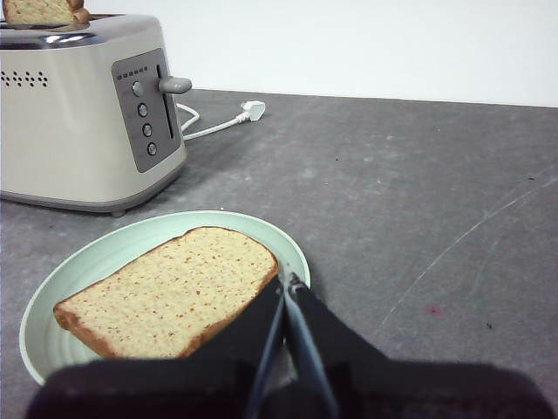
Does the camera see the spot at pixel (424,138) at a greater distance than the spot at pixel (136,92)? Answer: Yes.
the depth at the spot at pixel (298,102), in centimetres? A rough figure will do. Answer: ~74 cm.
In this picture, how far from the camera is the spot at pixel (1,266), in centimetres? A rough figure will do. Answer: ~35 cm.
Quick check: how far is the spot at pixel (32,242) from the spot at pixel (298,102), in centimetres? A rough figure will do. Answer: ~51 cm.
